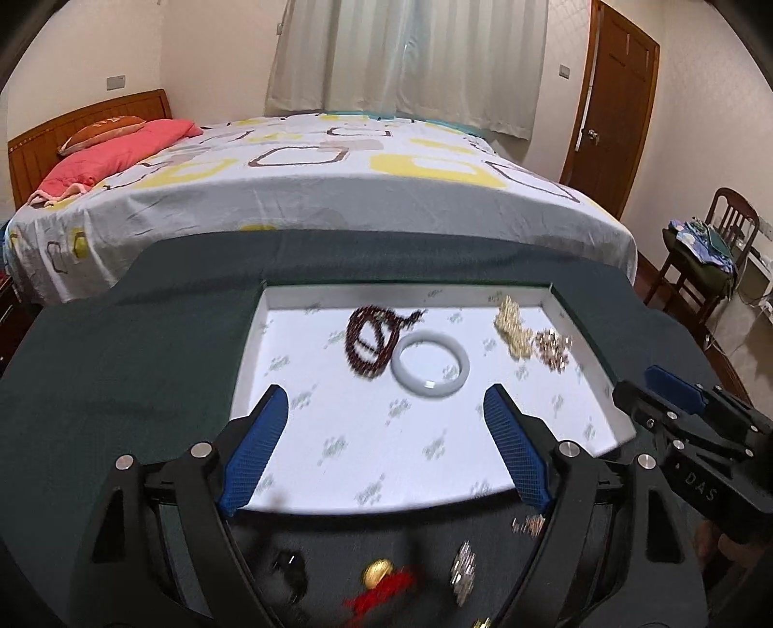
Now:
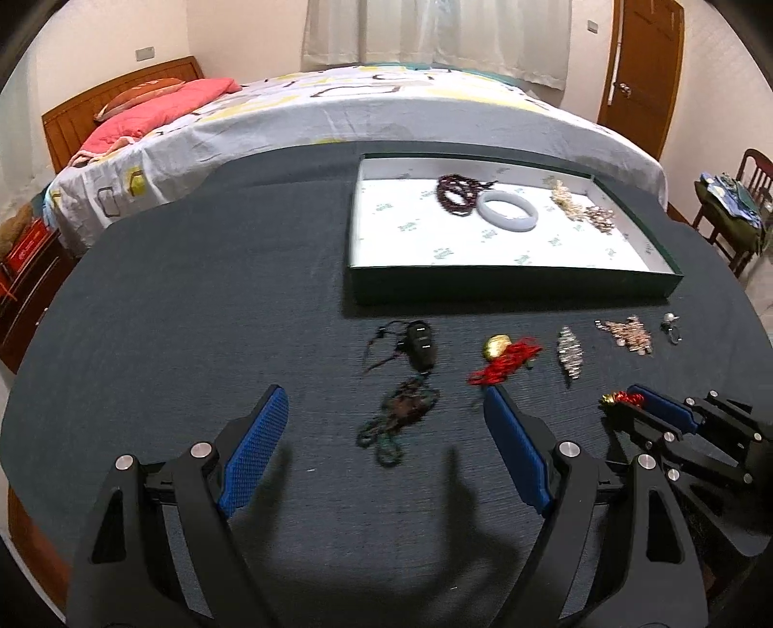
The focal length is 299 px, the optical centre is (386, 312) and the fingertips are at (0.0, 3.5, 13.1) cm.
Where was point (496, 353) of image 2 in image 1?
[375, 581]
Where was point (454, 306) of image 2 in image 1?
[336, 523]
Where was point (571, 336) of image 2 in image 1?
[469, 556]
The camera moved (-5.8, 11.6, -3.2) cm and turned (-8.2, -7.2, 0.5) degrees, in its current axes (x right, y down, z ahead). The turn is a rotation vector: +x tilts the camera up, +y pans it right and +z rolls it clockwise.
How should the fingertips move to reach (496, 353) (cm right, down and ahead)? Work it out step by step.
Same point in image 1: (375, 581)
Lens distortion: too large to triangulate
Depth by eye: about 17.4 cm
Right of the camera: about 6.8 cm
Down from the camera: about 2.6 cm
Offset = (right, down, depth) - fingertips = (6.8, 2.6, 17.4) - (0.0, 3.5, 13.1) = (6.8, -0.9, 4.3) cm
Between the fingers? no
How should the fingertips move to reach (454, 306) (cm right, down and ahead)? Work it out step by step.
Same point in image 1: (336, 523)
Lens distortion: too large to triangulate
Depth by eye: about 20.6 cm
Right of the camera = (x - centre x) * depth / focal length = (454 - 386) * 20.6 / 299 = 4.7 cm
Down from the camera = (y - centre y) * depth / focal length = (306 - 312) * 20.6 / 299 = -0.4 cm
Offset = (right, down, depth) - fingertips = (4.7, -0.4, 20.6) - (0.0, 3.5, 13.1) = (4.7, -3.9, 7.5) cm
Between the fingers? no
